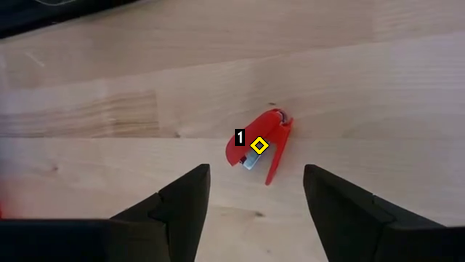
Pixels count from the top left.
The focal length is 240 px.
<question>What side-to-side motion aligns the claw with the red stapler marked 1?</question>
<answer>0.4cm to the right</answer>
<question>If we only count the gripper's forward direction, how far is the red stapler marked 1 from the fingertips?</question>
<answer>2.7cm</answer>
